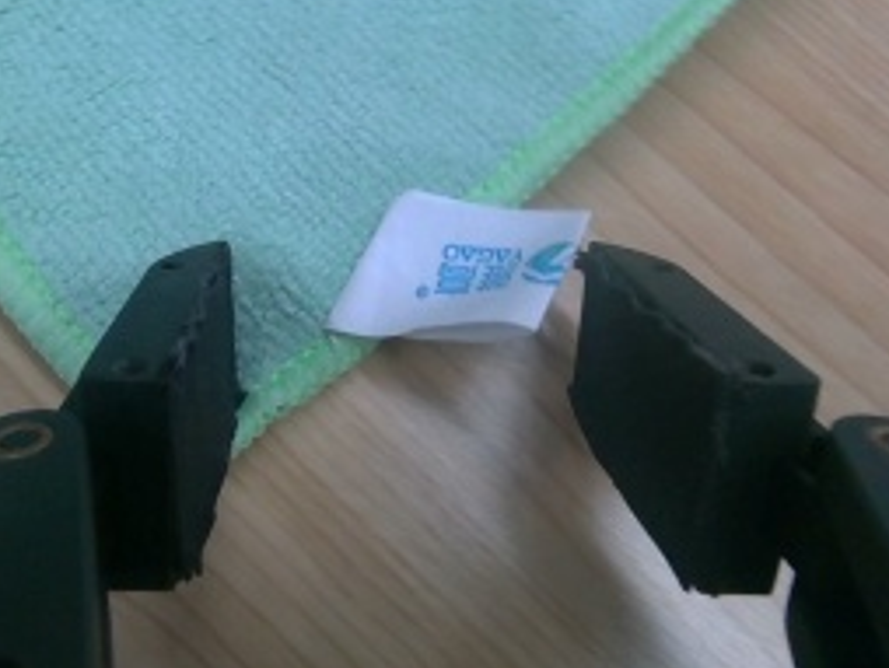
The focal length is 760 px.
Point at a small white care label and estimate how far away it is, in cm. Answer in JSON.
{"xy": [463, 264], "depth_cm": 9.2}
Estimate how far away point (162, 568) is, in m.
0.069
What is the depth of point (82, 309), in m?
0.098
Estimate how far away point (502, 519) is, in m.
0.105
